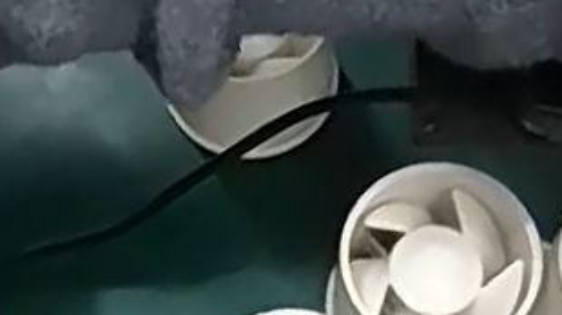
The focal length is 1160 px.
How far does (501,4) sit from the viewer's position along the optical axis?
21.7 centimetres

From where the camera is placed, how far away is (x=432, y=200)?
32.6cm

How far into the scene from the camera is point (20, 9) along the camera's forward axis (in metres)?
0.221

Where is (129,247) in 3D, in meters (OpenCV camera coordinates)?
(-0.053, 0.031, 0.402)

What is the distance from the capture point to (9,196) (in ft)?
1.285

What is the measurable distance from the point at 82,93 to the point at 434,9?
18.0cm

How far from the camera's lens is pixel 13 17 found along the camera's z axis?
22.2 centimetres

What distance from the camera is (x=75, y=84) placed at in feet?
1.228

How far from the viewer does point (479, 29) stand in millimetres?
227

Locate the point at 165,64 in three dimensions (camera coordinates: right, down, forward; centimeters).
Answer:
(-2.3, -1.9, 23.0)

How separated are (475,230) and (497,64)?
87 millimetres

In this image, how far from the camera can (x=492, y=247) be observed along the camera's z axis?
1.024 ft

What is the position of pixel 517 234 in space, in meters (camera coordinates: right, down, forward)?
(0.062, 0.020, 0.302)

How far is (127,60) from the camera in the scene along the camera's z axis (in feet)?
1.225
